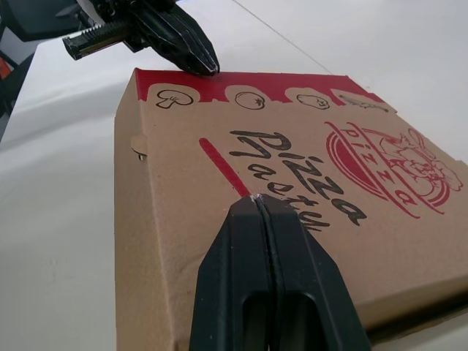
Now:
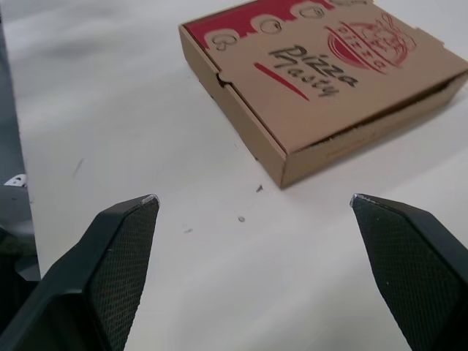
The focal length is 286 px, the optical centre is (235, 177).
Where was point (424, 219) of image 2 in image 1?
on the gripper
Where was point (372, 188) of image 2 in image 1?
out of view
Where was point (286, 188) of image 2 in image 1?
out of view
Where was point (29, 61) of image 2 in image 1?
[13, 145]
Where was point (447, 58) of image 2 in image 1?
out of view
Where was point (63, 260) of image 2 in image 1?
on the gripper
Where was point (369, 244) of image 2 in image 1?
on the gripper
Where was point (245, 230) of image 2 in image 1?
out of view
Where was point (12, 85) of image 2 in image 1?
out of view
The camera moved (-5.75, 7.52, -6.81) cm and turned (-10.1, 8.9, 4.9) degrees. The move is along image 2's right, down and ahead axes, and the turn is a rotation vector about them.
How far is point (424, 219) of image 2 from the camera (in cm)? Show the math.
Match in image 1: it moves with the camera, so can't triangulate
Depth: about 7.1 cm
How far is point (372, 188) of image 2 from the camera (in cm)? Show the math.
Match in image 1: out of view, so can't triangulate
Depth: about 21.6 cm
